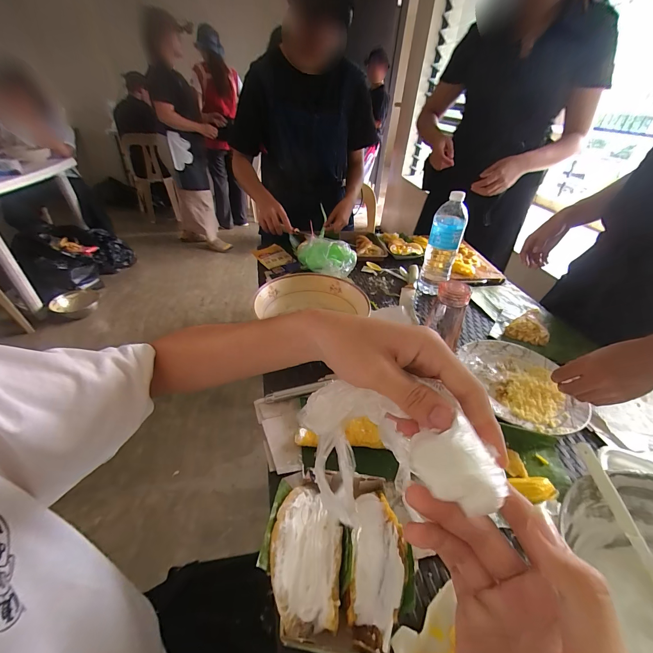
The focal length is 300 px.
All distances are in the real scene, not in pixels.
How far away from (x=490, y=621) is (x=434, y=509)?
0.215 ft

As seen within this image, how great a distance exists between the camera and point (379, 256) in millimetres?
979

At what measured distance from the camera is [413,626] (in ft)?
0.966

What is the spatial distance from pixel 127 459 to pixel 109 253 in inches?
64.96

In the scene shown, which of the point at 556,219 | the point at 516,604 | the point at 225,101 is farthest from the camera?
the point at 225,101

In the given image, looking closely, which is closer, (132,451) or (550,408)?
(550,408)

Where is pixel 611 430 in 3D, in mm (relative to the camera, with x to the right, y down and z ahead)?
(475, 174, 508)

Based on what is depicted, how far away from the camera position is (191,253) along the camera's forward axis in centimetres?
266.6

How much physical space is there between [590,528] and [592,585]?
329 mm

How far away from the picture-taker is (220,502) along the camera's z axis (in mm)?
1040

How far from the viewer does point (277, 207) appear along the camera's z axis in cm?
86.0

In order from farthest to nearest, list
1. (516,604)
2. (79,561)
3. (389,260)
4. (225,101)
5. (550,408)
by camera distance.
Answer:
(225,101) > (389,260) > (550,408) > (79,561) > (516,604)

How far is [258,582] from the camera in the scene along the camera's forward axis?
486 mm

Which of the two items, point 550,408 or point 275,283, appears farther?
point 275,283

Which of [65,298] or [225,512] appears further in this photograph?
[65,298]

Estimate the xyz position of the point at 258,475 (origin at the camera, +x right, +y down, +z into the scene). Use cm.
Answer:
(-23.9, 52.4, 107.5)

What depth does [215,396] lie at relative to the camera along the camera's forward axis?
136.9cm

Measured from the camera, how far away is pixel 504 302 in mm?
833

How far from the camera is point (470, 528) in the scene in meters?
0.182

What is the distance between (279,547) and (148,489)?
3.418 ft

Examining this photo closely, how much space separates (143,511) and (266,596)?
0.788 metres

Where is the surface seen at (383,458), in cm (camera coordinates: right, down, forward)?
(8.2, 18.9, 43.8)

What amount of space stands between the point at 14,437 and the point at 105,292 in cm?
226.7
